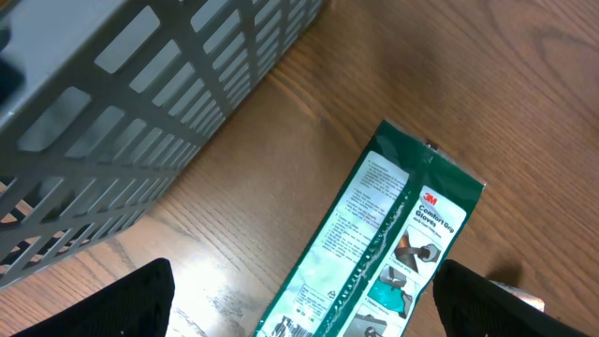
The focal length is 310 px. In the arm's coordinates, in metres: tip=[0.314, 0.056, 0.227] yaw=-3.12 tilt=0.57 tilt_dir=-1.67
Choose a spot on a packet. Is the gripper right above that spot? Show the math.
Packet: at (406, 199)
Where the gripper would land: (283, 224)
Gap right in the picture: about 0.134 m
Gap up in the picture: about 0.028 m
Picture right, in the arm's axes = (cos(yaw), sin(yaw)) = (cos(-3.12), sin(-3.12)) = (-1.000, -0.022)
Picture up, in the arm's axes = (-sin(yaw), cos(yaw)) = (0.022, -1.000)
Move = gap right * picture right + gap up * picture up = 0.134 * (-1.000, -0.022) + 0.028 * (0.022, -1.000) = (-0.133, -0.031) m
New position = tip + move = (0.314, 0.056) + (-0.133, -0.031) = (0.181, 0.025) m
Length of the move = sqrt((-0.133)^2 + (-0.031)^2) = 0.137 m
Lined up (within 0.02 m)? 0.137 >= 0.02, so no
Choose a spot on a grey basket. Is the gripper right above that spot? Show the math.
Grey basket: at (109, 124)
Where the gripper would land: (283, 224)
Gap right in the picture: about -0.078 m
Gap up in the picture: about 0.055 m
Picture right, in the arm's axes = (cos(yaw), sin(yaw)) = (cos(-3.12), sin(-3.12)) = (-1.000, -0.022)
Picture up, in the arm's axes = (-sin(yaw), cos(yaw)) = (0.022, -1.000)
Move = gap right * picture right + gap up * picture up = -0.078 * (-1.000, -0.022) + 0.055 * (0.022, -1.000) = (0.079, -0.053) m
New position = tip + move = (0.314, 0.056) + (0.079, -0.053) = (0.393, 0.003) m
Length of the move = sqrt(0.079^2 + (-0.053)^2) = 0.095 m
Lined up (within 0.02 m)? 0.095 >= 0.02, so no
